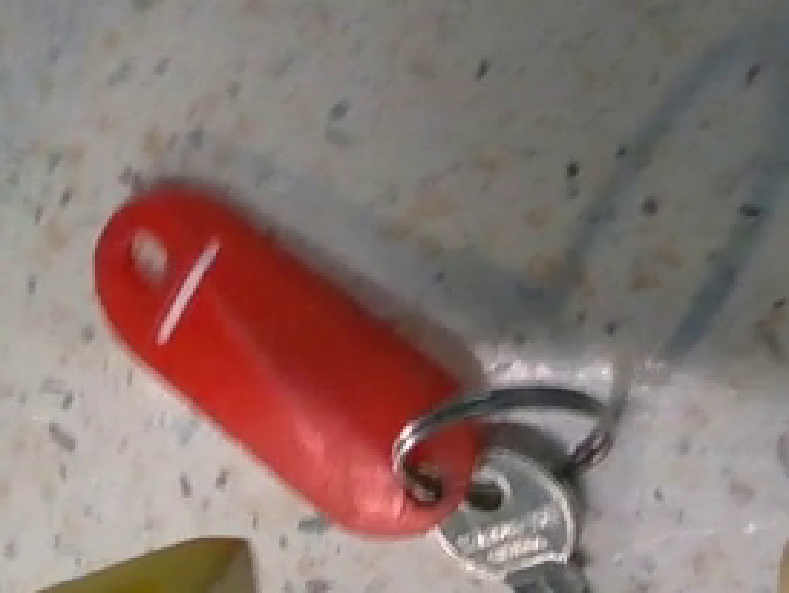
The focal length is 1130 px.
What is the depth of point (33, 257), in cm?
13.0
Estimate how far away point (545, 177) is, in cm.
11.4
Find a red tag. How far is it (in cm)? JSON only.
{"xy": [309, 381], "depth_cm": 11.9}
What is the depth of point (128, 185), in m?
0.125
